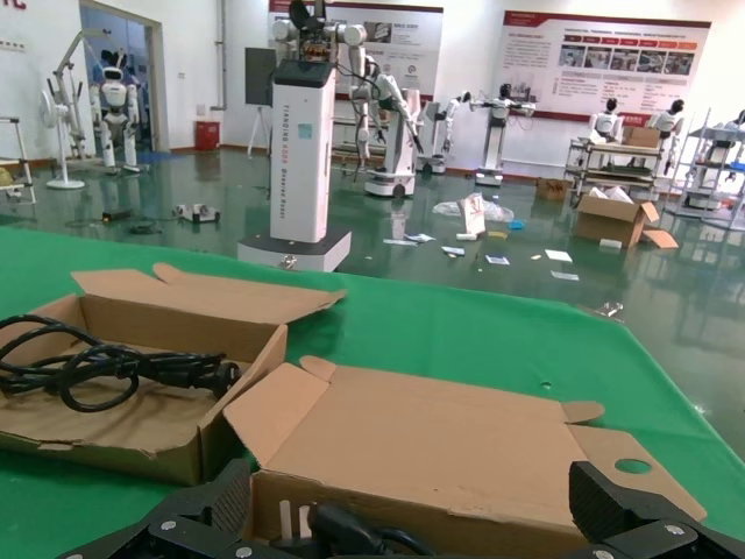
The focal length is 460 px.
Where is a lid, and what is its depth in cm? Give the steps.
Location: (270, 305)
Edges: (74, 272), (316, 310)
Size in the image = sqrt((316 - 74)^2 + (310 - 272)^2) = 245 px
Actual size: about 30.5 cm
Distance from the camera = focal length * actual size / size in the image = 460 * 30.5 / 245 = 57.3 cm
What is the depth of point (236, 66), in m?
6.78
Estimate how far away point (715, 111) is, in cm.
593.0
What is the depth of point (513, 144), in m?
6.56
